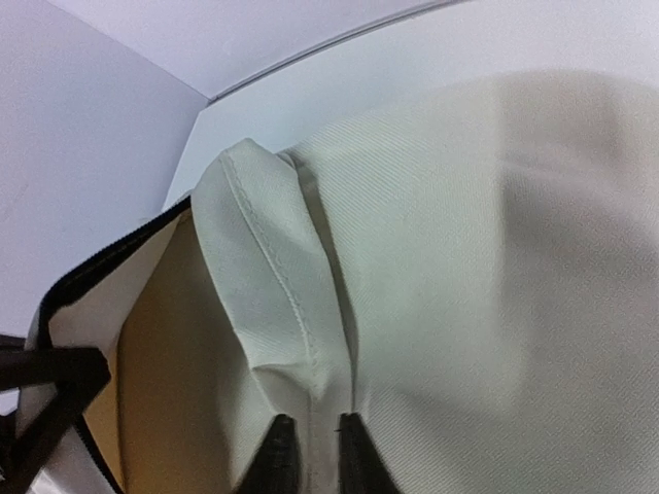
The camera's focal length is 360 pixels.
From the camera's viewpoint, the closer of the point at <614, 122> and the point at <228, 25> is the point at <614, 122>.
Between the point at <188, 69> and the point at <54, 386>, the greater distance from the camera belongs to the point at <188, 69>.
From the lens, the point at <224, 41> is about 515 millimeters away.
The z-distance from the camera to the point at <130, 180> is 577 millimeters.
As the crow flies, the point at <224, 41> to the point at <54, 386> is 577 millimeters.
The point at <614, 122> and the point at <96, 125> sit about 713 millimeters from each other.
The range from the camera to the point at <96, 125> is 521 millimeters.
